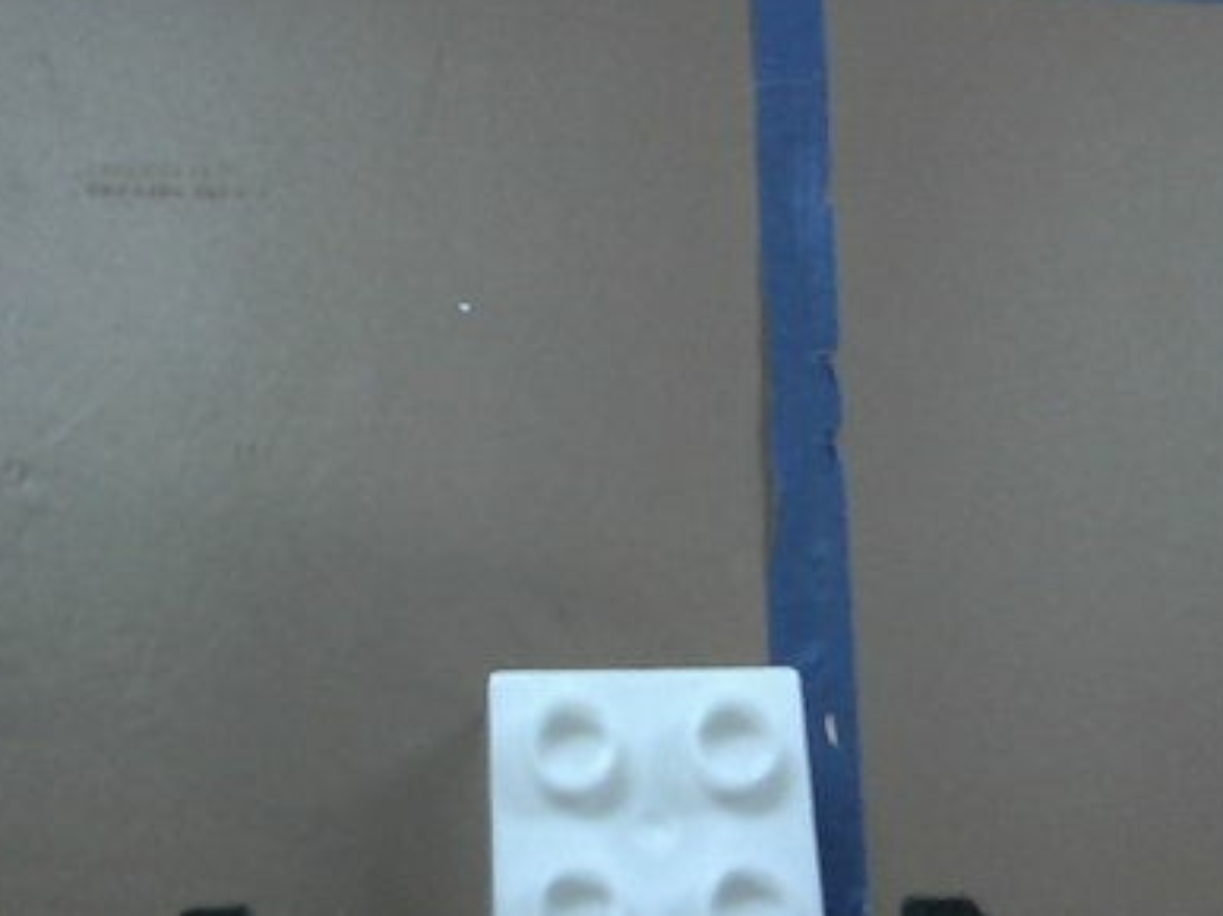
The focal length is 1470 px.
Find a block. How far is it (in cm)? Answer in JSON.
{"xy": [652, 791], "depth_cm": 14.5}
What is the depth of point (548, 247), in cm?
18.9
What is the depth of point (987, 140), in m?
0.197
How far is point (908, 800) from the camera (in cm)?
16.5
